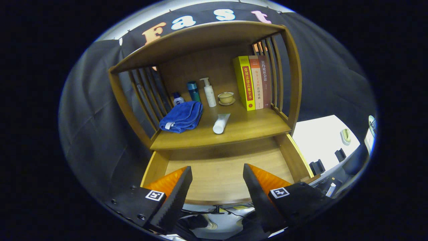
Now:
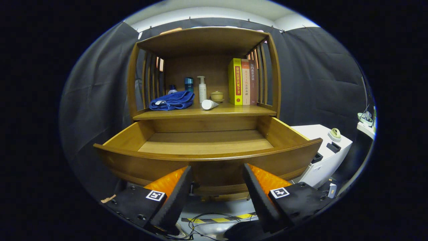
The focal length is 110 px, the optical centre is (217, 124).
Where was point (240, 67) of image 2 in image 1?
[248, 67]
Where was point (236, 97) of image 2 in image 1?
[248, 102]
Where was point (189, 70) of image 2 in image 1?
[189, 71]
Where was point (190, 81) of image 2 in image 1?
[193, 87]
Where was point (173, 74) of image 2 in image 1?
[172, 78]
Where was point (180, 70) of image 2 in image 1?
[178, 73]
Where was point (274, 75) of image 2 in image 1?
[292, 87]
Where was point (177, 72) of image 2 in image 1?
[176, 76]
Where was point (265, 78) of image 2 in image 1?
[281, 84]
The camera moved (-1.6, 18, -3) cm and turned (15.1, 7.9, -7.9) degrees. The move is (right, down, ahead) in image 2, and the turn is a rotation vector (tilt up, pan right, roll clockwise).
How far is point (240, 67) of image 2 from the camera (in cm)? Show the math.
Match in image 1: (248, 67)
Lens distortion: too large to triangulate
Depth: about 44.6 cm
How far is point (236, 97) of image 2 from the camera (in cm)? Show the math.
Match in image 1: (248, 102)
Lens distortion: too large to triangulate
Depth: about 50.3 cm
